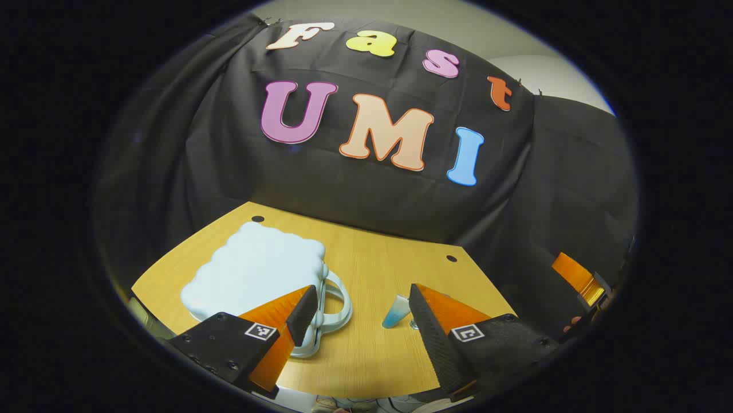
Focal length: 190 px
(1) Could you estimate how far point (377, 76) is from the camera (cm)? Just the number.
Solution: 51
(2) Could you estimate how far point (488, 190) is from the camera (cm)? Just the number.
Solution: 76
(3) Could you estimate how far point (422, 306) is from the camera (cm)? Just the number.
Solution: 11
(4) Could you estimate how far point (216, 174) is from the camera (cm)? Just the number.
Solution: 63
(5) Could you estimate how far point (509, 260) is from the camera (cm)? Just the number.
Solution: 66
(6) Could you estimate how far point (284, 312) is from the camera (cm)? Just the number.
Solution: 9
